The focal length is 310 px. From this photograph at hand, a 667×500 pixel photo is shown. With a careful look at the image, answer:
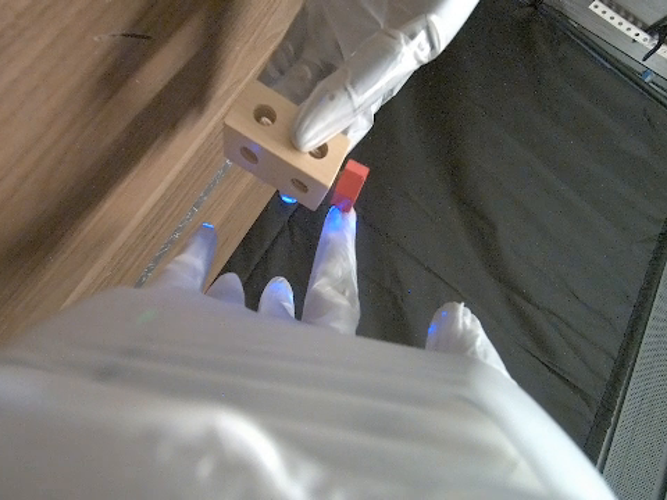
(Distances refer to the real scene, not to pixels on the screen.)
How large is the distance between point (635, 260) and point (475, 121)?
1.590 feet

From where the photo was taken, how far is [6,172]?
13.7 cm

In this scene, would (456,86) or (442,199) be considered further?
(456,86)

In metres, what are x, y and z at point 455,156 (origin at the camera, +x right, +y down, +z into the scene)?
(0.280, -0.203, 0.777)

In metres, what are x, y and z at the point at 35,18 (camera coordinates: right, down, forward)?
(-0.127, -0.091, 0.120)

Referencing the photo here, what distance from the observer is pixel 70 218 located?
7.39 inches

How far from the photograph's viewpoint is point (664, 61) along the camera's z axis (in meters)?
1.852

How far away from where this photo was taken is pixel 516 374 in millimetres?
676

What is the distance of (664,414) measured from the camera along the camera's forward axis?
0.851m

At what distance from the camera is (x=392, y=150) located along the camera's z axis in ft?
2.429

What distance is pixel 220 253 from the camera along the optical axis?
0.525 meters

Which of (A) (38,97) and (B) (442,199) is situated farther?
(B) (442,199)

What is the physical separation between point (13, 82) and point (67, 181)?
6.1cm

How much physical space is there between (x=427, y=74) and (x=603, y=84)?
509 mm

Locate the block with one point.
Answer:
(284,146)

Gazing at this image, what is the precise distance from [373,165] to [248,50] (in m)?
0.463

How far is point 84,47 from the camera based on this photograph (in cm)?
14.5

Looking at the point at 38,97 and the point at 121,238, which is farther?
the point at 121,238
